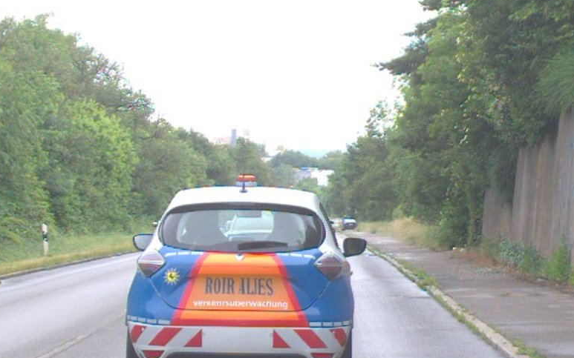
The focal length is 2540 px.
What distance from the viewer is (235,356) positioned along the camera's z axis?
59.0 ft

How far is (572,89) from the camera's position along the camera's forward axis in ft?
138

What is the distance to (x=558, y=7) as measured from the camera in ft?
137

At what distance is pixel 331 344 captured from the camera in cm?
1797

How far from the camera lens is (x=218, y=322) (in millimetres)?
18032

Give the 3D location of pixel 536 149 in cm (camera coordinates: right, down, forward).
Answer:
(532, -63, 5406)

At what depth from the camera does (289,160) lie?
1806 cm

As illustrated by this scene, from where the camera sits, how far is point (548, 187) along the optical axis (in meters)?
50.8

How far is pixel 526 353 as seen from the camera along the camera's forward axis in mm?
23783

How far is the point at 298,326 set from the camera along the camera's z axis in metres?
17.9
